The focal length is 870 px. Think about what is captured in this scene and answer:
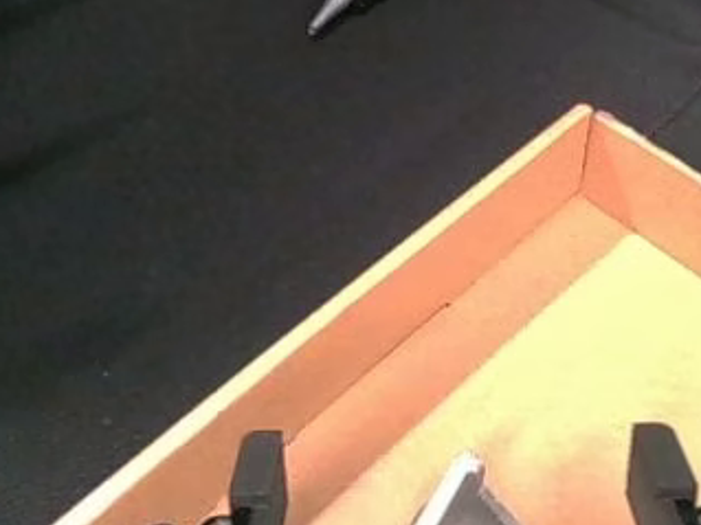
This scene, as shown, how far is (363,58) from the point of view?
34.9cm

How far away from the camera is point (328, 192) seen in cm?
31.0

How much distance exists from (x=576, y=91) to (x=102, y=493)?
0.22 metres

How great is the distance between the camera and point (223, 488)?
0.24 meters

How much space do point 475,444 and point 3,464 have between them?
13.6cm

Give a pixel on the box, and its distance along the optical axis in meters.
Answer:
(348, 361), 0.253 meters

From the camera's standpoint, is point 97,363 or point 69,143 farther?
point 69,143

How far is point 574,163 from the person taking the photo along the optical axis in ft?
0.92

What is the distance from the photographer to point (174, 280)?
0.29 meters

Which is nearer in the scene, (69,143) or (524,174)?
(524,174)

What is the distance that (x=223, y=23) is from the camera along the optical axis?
0.37 metres

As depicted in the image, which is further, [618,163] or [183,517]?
[618,163]

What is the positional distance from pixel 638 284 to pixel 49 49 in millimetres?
256

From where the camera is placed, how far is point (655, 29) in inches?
13.61

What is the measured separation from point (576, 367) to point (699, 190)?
6.5 cm

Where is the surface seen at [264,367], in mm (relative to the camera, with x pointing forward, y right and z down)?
(227, -22, 26)

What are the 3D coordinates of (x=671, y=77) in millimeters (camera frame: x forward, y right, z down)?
(330, 127, -73)

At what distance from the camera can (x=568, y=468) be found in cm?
24.5
